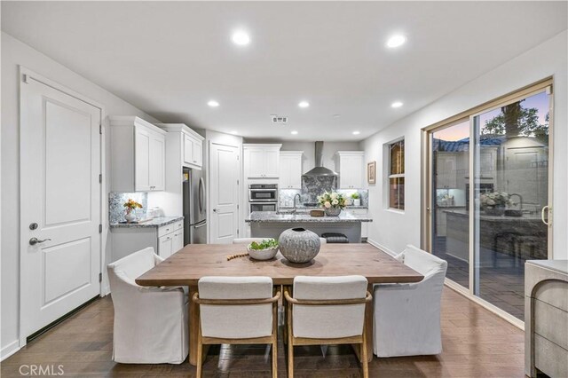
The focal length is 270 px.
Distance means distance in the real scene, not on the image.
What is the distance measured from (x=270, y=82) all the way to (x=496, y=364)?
3.29m

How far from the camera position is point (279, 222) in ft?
12.1

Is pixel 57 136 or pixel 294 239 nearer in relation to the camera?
pixel 294 239

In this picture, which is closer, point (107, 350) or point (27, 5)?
point (27, 5)

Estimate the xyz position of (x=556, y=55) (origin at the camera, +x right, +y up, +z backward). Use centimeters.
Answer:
(220, 108, -217)

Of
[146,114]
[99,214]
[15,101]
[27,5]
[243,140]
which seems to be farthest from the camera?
[243,140]

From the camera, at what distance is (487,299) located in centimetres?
302

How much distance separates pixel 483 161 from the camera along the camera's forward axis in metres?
3.10

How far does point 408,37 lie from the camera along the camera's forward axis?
7.07ft

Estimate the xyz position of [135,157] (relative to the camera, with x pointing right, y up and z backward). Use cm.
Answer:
(-193, 41, -349)

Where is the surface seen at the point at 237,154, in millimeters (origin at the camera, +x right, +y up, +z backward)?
(-1072, 786, -6191)

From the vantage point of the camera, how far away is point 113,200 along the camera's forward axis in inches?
138

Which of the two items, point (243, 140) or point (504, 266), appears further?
point (243, 140)

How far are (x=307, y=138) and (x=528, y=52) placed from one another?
15.4 ft

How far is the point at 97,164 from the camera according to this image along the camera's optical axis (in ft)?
10.4

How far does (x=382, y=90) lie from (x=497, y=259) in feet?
7.71

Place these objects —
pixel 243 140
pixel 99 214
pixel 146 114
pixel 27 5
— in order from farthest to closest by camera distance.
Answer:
pixel 243 140, pixel 146 114, pixel 99 214, pixel 27 5

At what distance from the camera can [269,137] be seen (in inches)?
257

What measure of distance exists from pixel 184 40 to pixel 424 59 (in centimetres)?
218

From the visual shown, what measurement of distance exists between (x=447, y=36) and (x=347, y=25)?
33.2 inches

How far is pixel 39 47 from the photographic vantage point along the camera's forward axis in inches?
92.0

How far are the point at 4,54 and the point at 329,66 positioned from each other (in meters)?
2.71

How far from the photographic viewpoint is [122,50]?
7.75 feet
